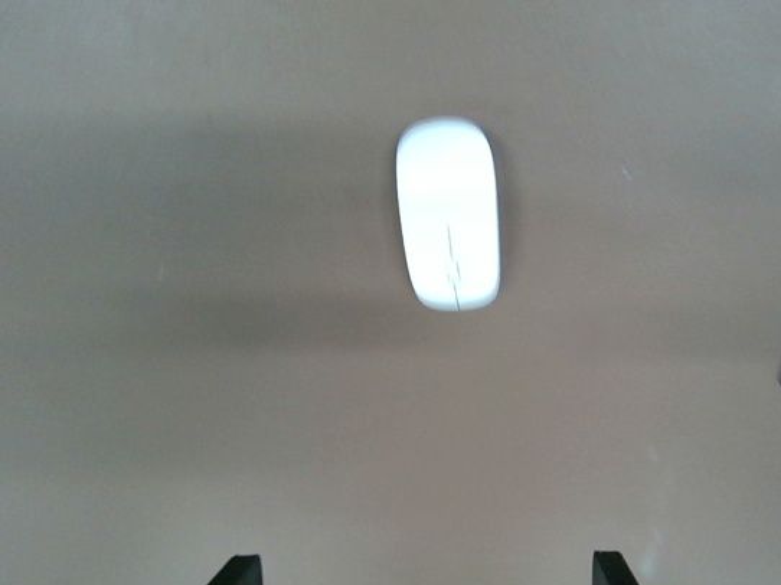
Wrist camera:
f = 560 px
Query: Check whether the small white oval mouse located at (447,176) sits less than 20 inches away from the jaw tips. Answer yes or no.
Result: yes
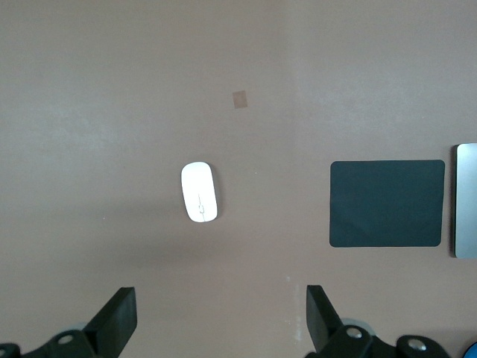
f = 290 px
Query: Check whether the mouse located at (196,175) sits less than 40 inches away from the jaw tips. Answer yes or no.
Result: yes
